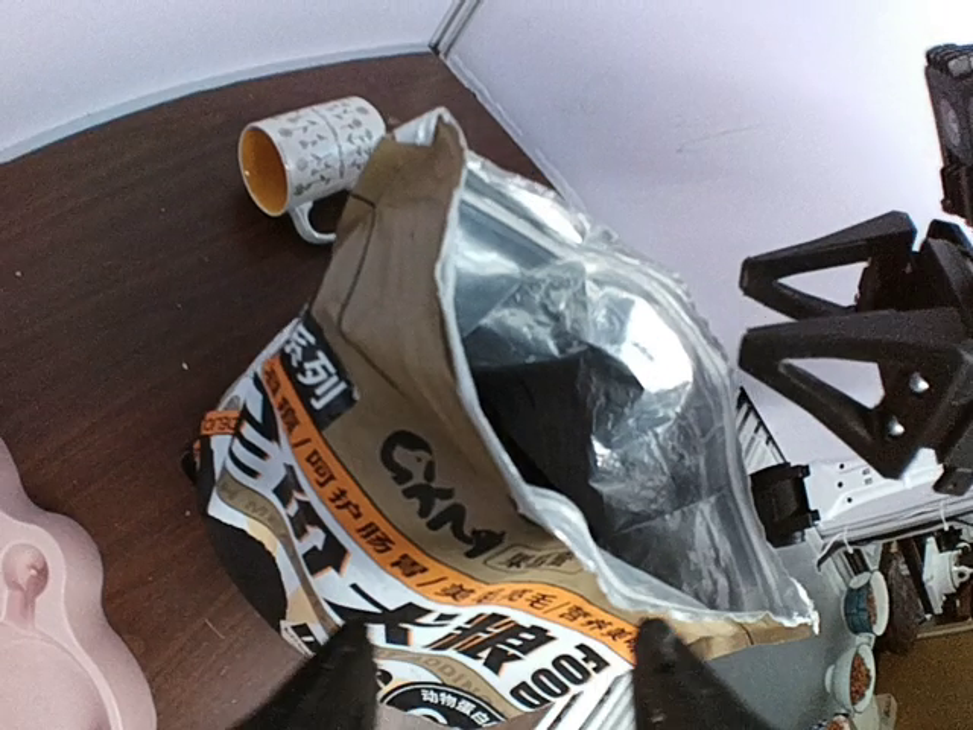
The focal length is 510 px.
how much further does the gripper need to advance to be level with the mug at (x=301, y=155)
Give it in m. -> 0.350 metres
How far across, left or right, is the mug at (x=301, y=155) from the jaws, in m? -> Left by 0.168 metres
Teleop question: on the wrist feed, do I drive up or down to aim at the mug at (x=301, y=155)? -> Up
